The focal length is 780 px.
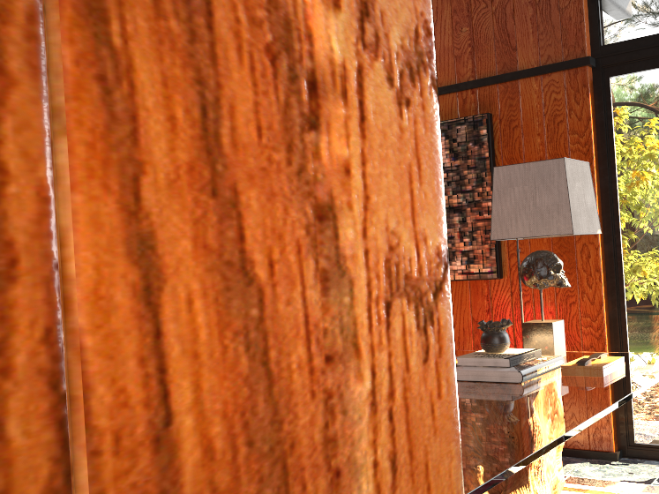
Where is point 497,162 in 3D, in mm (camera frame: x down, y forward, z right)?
(-443, 4116, 887)

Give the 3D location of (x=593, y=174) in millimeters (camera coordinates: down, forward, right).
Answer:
(-356, 3823, 1291)

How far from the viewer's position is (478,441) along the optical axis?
171 cm

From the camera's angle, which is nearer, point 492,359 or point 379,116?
point 379,116

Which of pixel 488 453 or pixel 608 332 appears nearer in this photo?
pixel 488 453

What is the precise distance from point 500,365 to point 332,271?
241 centimetres

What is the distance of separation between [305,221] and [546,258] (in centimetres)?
282

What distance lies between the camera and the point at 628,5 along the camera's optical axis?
3788 mm

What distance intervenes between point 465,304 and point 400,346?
409cm

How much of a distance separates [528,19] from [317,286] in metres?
4.10

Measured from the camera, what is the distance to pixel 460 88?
422 cm

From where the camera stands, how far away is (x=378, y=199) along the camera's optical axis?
232 millimetres

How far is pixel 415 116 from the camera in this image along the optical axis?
25 centimetres

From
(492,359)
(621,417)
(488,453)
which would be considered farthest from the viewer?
(621,417)

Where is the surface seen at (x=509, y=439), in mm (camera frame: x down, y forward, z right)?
(422, 1705, 394)

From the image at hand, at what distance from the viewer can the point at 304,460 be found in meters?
0.20

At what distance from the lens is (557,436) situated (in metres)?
1.71

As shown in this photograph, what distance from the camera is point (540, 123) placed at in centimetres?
398

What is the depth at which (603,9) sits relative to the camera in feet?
12.7

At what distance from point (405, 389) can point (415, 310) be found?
0.03m

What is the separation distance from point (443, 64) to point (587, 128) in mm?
895

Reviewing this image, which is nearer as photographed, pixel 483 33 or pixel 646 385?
pixel 646 385

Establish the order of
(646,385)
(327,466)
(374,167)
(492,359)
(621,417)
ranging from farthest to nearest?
(621,417) > (492,359) > (646,385) > (374,167) > (327,466)
